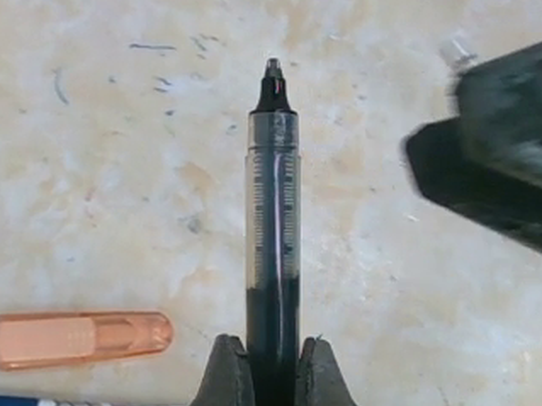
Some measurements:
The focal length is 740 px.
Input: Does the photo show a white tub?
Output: No.
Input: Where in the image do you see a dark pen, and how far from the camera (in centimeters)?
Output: x=271, y=231, 13 cm
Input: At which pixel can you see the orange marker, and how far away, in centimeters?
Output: x=80, y=340, 35 cm
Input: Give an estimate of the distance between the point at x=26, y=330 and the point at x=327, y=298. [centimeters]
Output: 15 cm.
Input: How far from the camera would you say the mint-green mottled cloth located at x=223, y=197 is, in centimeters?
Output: This photo doesn't show any mint-green mottled cloth.
